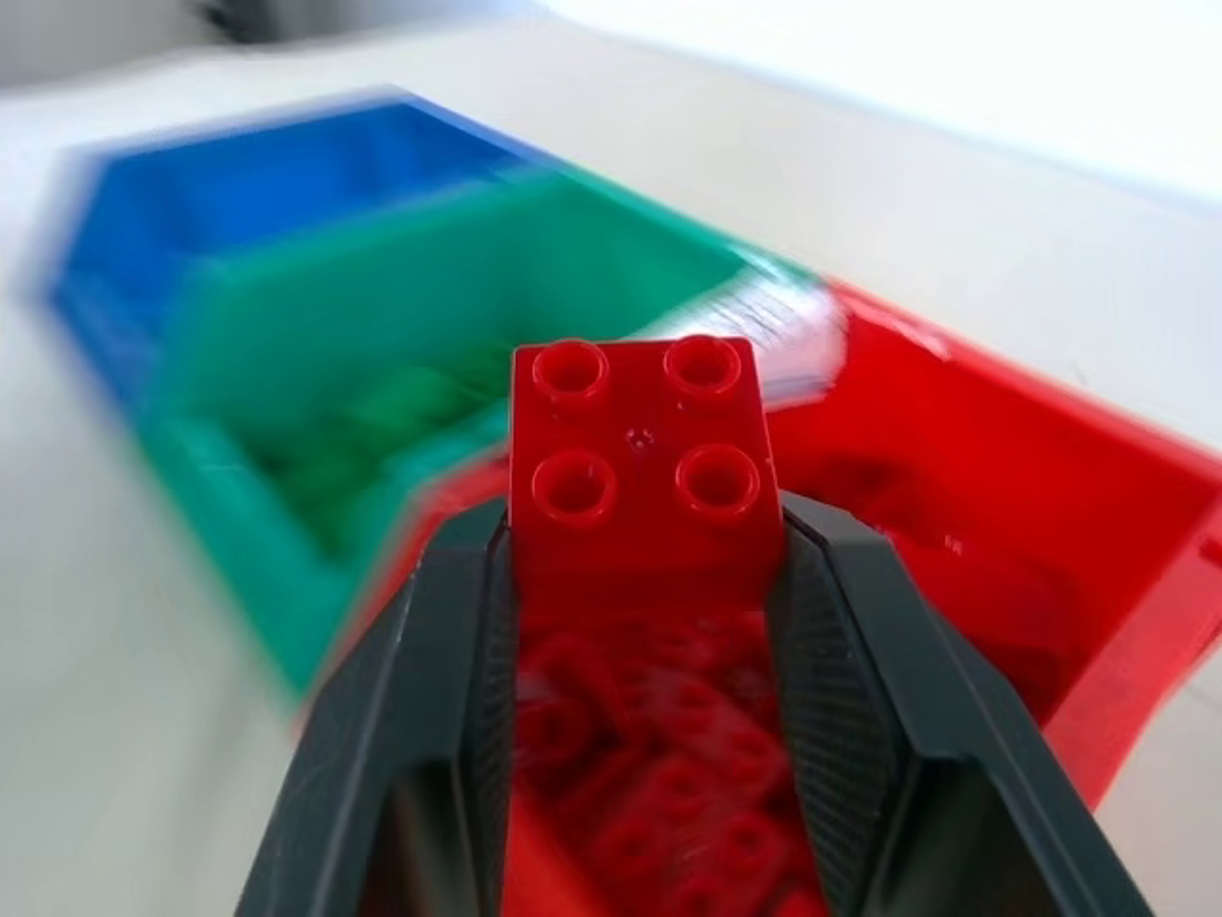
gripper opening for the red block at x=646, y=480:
1.2 in
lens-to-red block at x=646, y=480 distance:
3.5 in
